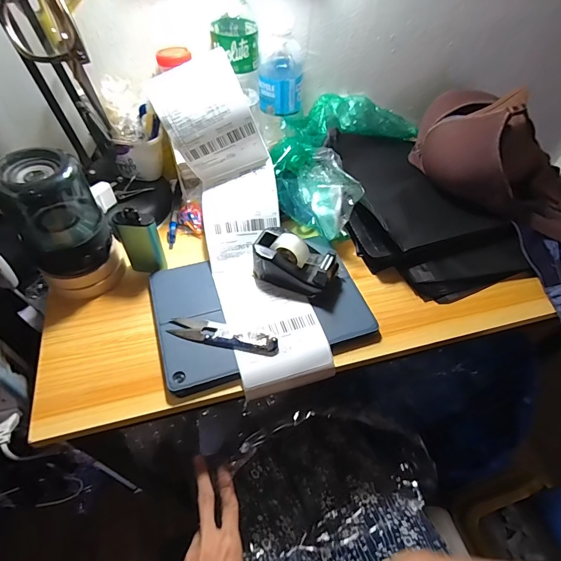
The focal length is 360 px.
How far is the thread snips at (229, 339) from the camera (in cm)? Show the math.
Endpoints: (169, 323), (277, 345)
Real size: about 12.1 cm
Size in pixels = sqrt((277 - 169)^2 + (345 - 323)^2) = 110 px
Depth = focal length * real size / size in pixels = 360 * 12.1 / 110 = 39.6 cm
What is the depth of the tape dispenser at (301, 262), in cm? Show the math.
Endpoints: (253, 244), (330, 282)
Real size: about 10.5 cm
Size in pixels = sqrt((330 - 253)^2 + (282 - 244)^2) = 86 px
Depth = focal length * real size / size in pixels = 360 * 10.5 / 86 = 44.0 cm
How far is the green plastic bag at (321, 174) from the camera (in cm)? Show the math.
Endpoints: (373, 102), (286, 214)
Real size: about 21.4 cm
Size in pixels = sqrt((373 - 286)^2 + (214 - 102)^2) = 142 px
Depth = focal length * real size / size in pixels = 360 * 21.4 / 142 = 54.3 cm
